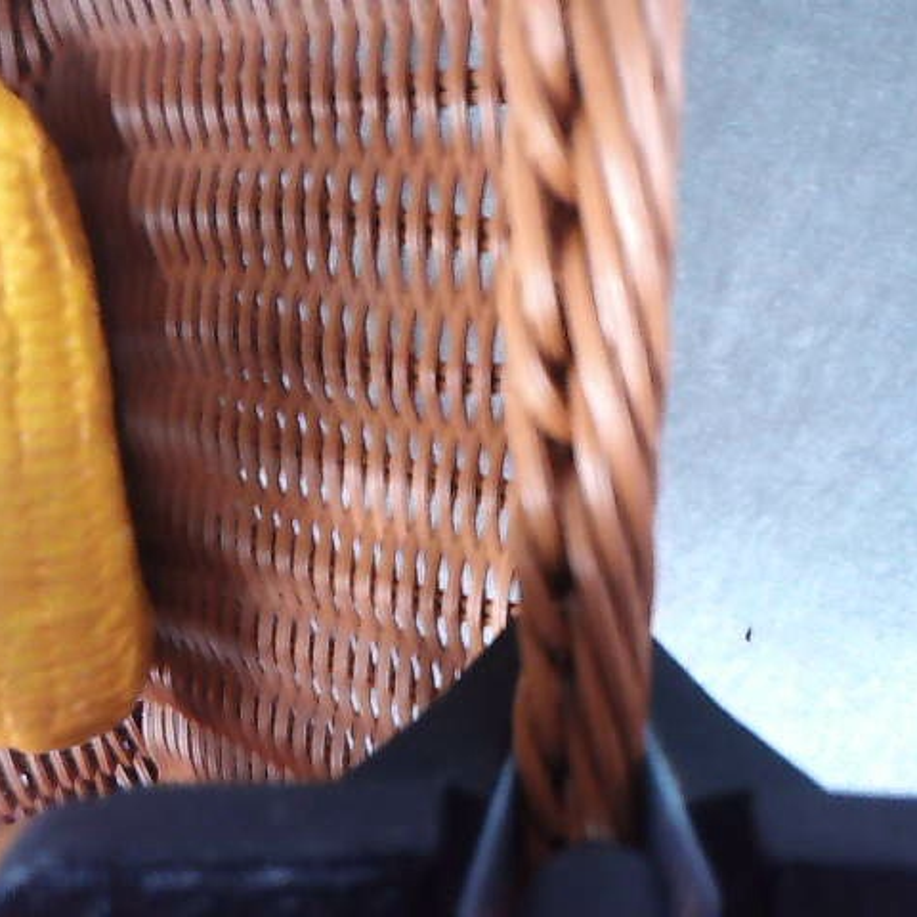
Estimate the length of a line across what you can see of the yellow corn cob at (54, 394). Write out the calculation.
Actual span ≈ 13.2 cm
Endpoints: (54, 149), (54, 747)
Apparent span = 747 - 149 = 598 px
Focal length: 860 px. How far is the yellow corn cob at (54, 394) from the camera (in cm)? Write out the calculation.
Distance from the camera = focal length × actual span / apparent span = 860 × 13.2 / 598 = 19.0 cm
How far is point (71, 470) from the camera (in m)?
0.190
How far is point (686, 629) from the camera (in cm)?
32.5
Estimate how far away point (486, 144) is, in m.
0.154
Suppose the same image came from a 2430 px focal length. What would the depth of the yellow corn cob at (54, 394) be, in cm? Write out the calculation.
Distance from the camera = focal length × actual span / apparent span = 2430 × 13.2 / 598 = 53.6 cm
